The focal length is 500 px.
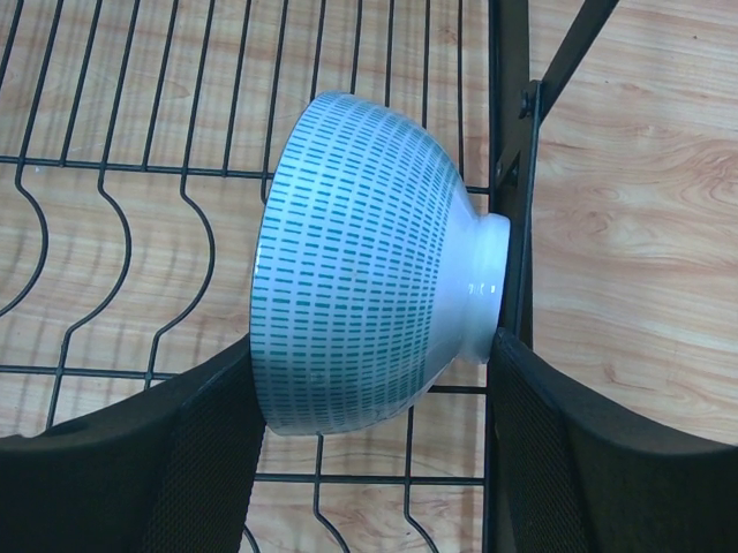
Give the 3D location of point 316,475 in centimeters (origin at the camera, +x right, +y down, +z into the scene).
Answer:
(-2.2, 8.6, 21.7)

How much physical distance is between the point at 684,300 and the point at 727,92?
12.7 cm

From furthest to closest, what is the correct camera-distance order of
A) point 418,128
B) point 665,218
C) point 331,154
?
1. point 665,218
2. point 418,128
3. point 331,154

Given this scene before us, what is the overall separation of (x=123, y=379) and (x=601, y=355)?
0.221m

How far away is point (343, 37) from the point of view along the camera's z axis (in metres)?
0.267

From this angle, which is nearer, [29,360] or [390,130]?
[390,130]

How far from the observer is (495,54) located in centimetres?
25.0

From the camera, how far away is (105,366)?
22.9 cm

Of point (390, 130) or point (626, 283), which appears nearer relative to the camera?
point (390, 130)

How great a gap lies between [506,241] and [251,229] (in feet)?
0.453

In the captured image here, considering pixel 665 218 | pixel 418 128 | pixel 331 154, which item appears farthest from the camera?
pixel 665 218

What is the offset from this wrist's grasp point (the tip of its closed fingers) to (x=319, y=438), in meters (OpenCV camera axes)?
(-0.025, 0.052, 0.070)

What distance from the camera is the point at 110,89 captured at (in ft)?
0.852

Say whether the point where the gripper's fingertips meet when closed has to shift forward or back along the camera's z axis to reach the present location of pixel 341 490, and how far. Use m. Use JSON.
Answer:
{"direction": "forward", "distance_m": 0.068}

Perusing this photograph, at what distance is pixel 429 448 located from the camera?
0.221 m

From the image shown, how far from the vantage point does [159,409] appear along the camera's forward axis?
0.287 feet

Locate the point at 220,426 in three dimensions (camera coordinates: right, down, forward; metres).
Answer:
(-0.031, 0.032, 0.107)

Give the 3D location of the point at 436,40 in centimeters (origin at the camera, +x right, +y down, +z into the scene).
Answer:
(3.7, -12.9, 26.7)

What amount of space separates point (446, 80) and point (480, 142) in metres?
0.040

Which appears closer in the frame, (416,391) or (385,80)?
(416,391)

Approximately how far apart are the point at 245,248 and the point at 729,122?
269 millimetres

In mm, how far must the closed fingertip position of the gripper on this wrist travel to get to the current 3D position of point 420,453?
95

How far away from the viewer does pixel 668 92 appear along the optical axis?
26.3cm

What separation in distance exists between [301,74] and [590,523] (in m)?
0.249

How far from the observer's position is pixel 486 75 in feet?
0.858

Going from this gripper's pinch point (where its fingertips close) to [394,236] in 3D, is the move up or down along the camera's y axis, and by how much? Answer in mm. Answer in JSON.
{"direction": "up", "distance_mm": 29}

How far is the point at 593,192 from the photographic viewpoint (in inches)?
9.81
